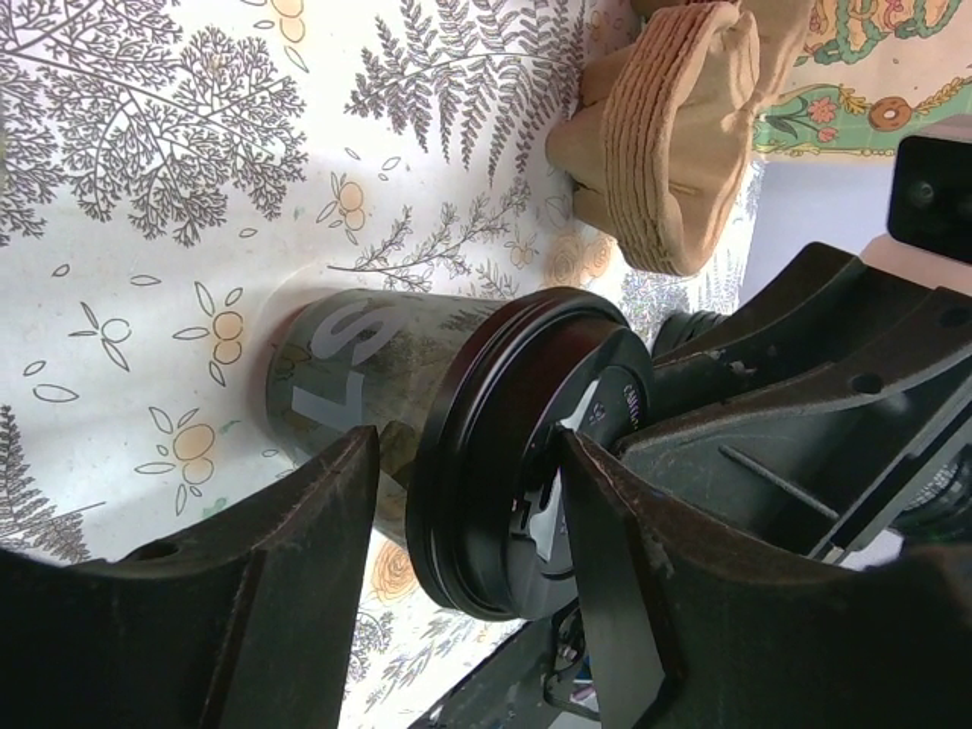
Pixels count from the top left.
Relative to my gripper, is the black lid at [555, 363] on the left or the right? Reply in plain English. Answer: Going by the photo, right.
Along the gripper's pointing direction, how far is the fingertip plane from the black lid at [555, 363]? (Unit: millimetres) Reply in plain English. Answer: Around 7 mm forward.
